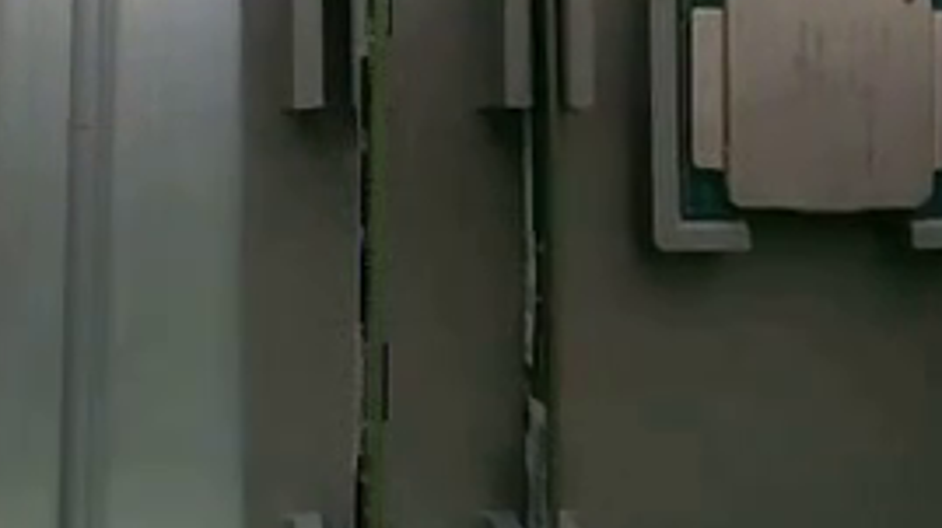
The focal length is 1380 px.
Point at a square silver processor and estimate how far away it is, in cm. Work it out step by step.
Position in the image: (824, 96)
Endpoints: (695, 90), (940, 90)
Size in pixels = 940 − 695 = 245 px
Physical size ≈ 4.4 cm
Depth = focal length × physical size / size in pixels = 1380 × 4.4 / 245 = 24.8 cm
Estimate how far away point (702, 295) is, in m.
0.255
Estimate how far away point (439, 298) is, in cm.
25.3
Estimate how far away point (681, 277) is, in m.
0.255
